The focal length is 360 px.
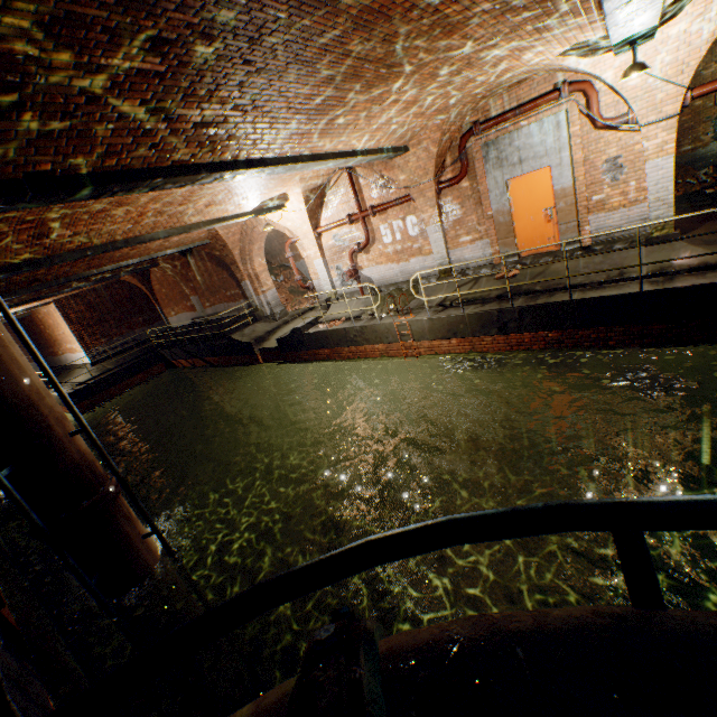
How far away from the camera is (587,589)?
296 inches

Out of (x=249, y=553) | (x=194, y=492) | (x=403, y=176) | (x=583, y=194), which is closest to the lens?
(x=583, y=194)

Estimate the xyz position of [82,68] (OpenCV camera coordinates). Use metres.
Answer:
(-2.10, -2.20, 2.72)

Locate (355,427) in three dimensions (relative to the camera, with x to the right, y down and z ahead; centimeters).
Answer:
(-11, 277, 1443)

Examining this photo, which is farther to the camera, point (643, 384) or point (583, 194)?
point (583, 194)

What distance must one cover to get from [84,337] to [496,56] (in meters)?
23.1

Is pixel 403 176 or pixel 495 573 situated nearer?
pixel 495 573

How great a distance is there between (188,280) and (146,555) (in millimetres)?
16797

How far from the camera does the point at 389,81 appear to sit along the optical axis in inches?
210

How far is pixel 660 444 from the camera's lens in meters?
8.45

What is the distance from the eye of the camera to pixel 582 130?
329 inches

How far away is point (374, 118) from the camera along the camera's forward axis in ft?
21.6

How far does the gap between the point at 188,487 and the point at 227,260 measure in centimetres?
1070

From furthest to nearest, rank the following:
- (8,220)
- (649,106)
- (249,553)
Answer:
(249,553) > (649,106) > (8,220)

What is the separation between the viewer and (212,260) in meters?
18.2

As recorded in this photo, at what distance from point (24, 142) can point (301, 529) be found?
1149cm

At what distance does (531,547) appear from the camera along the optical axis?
28.3ft

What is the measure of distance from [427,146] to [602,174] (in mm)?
4237

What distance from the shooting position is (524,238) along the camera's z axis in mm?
9969

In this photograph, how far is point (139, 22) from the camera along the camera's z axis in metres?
2.53

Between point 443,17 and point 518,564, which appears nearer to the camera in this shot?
point 443,17

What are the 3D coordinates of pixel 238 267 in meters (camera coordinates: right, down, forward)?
(-5.66, -4.29, 16.86)

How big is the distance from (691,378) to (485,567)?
6.18 metres
